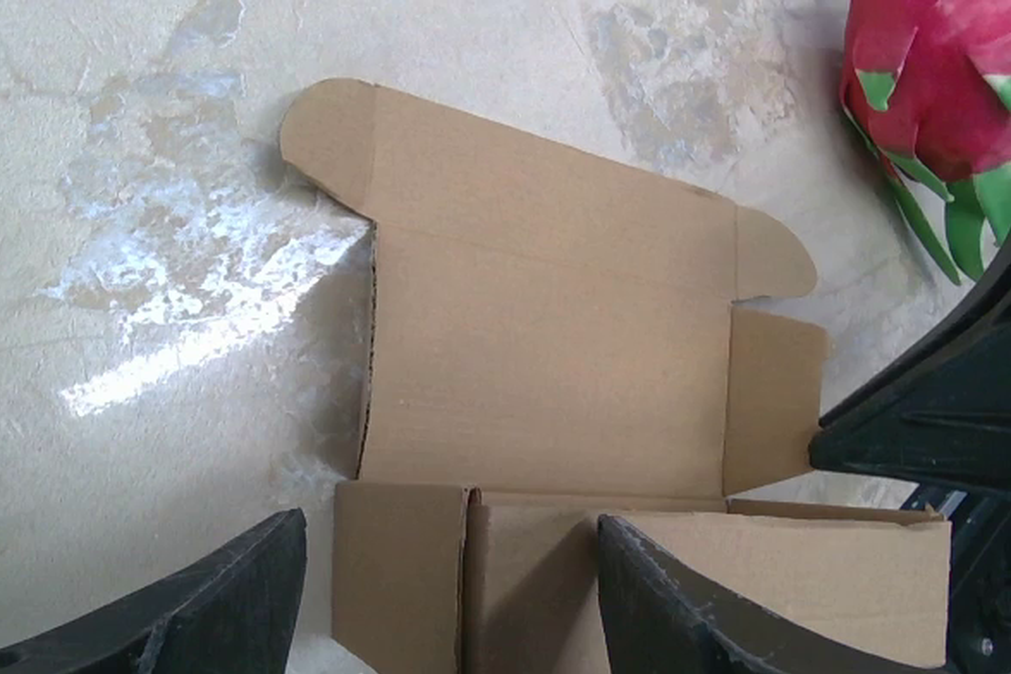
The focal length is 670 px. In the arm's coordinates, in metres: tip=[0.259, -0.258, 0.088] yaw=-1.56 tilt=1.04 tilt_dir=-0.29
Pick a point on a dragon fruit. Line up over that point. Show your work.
Dragon fruit: at (934, 67)
Going straight down, the gripper lands at: (448, 528)
Error right in the image ≈ 0.255 m
Error up in the image ≈ 0.208 m
Image right, in the arm's axes = (cos(yaw), sin(yaw)) = (cos(-1.56), sin(-1.56)) = (0.011, -1.000)
Image up, in the arm's axes = (-sin(yaw), cos(yaw)) = (1.000, 0.011)
Move = error right * image right + error up * image up = 0.255 * (0.011, -1.000) + 0.208 * (1.000, 0.011) = (0.211, -0.253) m
Goal = tip + move = (0.259, -0.258) + (0.211, -0.253) = (0.470, -0.511) m
Distance to move = sqrt(0.211^2 + (-0.253)^2) = 0.329 m
Lined up before moving (within 0.02 m)? 0.329 >= 0.02, so no
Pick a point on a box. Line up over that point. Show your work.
Box: at (571, 370)
Going straight down, the gripper lands at: (448, 528)
Error right in the image ≈ 0.090 m
Error up in the image ≈ 0.059 m
Image right, in the arm's axes = (cos(yaw), sin(yaw)) = (cos(-1.56), sin(-1.56)) = (0.011, -1.000)
Image up, in the arm's axes = (-sin(yaw), cos(yaw)) = (1.000, 0.011)
Move = error right * image right + error up * image up = 0.090 * (0.011, -1.000) + 0.059 * (1.000, 0.011) = (0.060, -0.089) m
Goal = tip + move = (0.259, -0.258) + (0.060, -0.089) = (0.319, -0.347) m
Distance to move = sqrt(0.060^2 + (-0.089)^2) = 0.107 m
Lined up before moving (within 0.02 m)? 0.107 >= 0.02, so no
